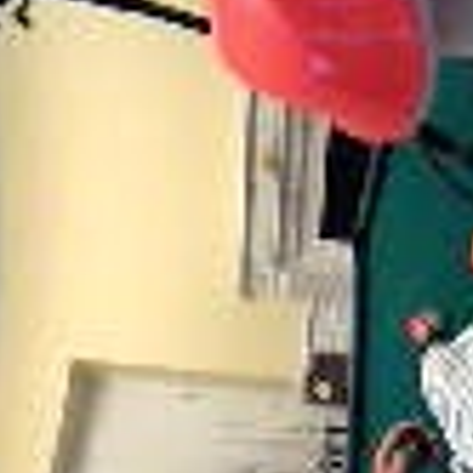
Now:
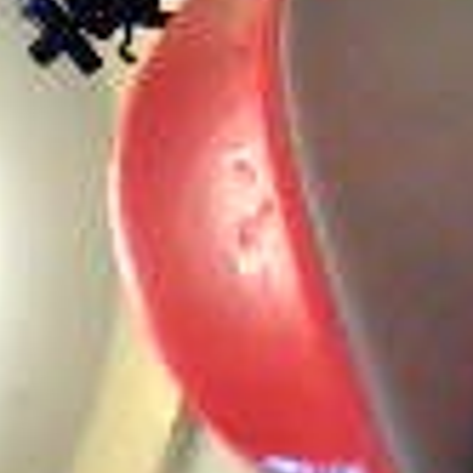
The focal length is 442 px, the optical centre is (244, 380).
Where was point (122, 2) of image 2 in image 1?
out of view
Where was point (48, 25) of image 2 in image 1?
out of view
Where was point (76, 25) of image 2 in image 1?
out of view
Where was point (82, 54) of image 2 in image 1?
out of view
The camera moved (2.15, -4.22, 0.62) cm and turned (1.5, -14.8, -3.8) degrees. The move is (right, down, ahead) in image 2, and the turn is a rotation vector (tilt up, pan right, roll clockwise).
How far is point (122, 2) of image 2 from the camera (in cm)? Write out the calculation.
In image 1: out of view, so can't triangulate
Estimated depth: about 44.3 cm
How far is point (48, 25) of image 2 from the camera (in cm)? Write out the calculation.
In image 1: out of view, so can't triangulate
Estimated depth: about 43.8 cm
